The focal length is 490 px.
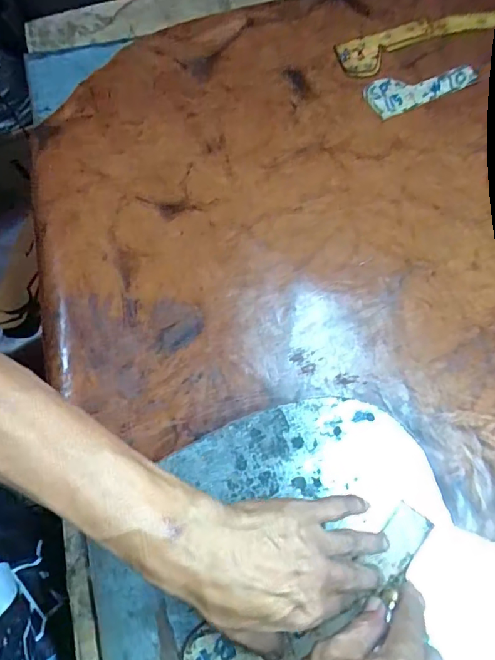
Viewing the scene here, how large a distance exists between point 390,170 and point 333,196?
0.07 metres

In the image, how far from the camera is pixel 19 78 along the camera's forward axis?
4.270 ft

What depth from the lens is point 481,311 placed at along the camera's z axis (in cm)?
45.4

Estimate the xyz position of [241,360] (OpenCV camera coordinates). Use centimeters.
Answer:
(-0.5, 2.8, 44.6)

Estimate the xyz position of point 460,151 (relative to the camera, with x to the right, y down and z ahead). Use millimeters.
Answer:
(226, -190, 517)

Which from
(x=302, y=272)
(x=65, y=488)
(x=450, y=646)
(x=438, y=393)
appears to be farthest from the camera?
(x=302, y=272)

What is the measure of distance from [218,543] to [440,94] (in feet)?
1.74

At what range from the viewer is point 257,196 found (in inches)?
20.20

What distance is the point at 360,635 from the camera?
31.1 cm

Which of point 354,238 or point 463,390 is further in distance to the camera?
point 354,238

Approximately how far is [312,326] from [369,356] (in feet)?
0.20

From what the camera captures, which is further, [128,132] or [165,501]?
[128,132]

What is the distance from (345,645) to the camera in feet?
0.99

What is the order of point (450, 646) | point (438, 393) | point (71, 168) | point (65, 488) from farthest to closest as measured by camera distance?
point (71, 168)
point (438, 393)
point (450, 646)
point (65, 488)

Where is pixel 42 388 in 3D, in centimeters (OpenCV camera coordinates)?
(-12.0, 3.4, 28.4)

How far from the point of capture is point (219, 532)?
0.29 metres

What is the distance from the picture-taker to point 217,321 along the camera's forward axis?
0.46 m

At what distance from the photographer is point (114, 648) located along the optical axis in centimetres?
35.9

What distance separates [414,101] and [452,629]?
0.52 meters

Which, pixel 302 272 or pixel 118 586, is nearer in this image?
pixel 118 586

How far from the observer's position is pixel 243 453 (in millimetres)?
417

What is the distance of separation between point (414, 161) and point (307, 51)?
0.637 feet

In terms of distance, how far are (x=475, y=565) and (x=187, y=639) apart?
228mm
